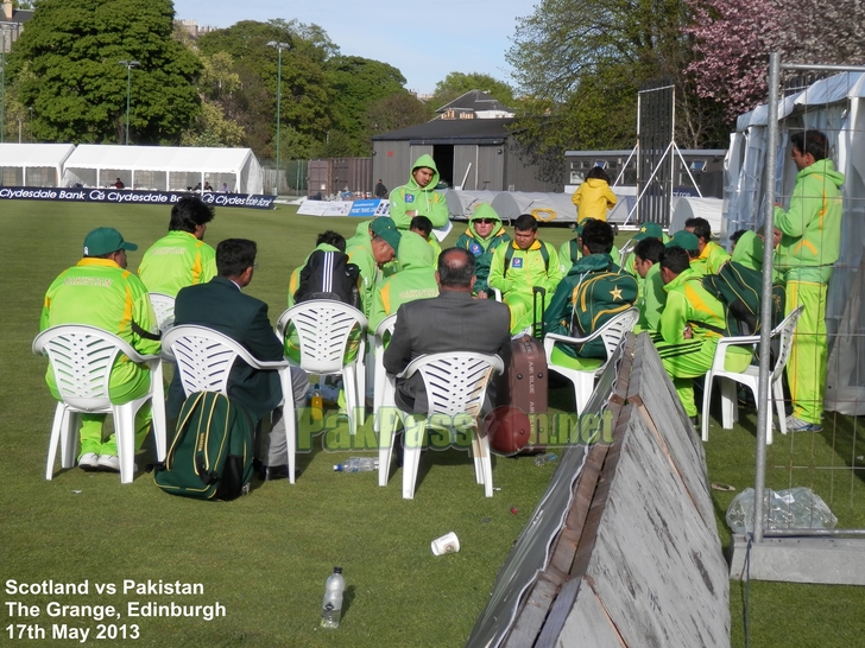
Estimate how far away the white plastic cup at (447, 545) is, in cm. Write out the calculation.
Edge pixels: (430, 547), (459, 541)
Real span ~ 14.8 cm
Apparent span = sqrt((459 - 430)**2 + (547 - 541)**2) = 30 px
Focal length ~ 1080 px
Distance = focal length * real span / apparent span = 1080 * 14.8 / 30 = 532.8 cm
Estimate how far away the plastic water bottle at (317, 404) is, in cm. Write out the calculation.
Edge pixels: (316, 383), (317, 421)
Real span ~ 29.9 cm
Apparent span = sqrt((317 - 316)**2 + (421 - 383)**2) = 38 px
Distance = focal length * real span / apparent span = 1080 * 29.9 / 38 = 849.8 cm
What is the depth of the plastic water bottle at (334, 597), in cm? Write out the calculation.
Edge pixels: (338, 566), (328, 628)
Real span ~ 25.6 cm
Apparent span = sqrt((338 - 328)**2 + (628 - 566)**2) = 63 px
Distance = focal length * real span / apparent span = 1080 * 25.6 / 63 = 438.9 cm
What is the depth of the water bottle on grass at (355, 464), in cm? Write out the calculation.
Edge pixels: (333, 466), (378, 466)
Real span ~ 29.1 cm
Apparent span = 378 - 333 = 45 px
Distance = focal length * real span / apparent span = 1080 * 29.1 / 45 = 698.4 cm
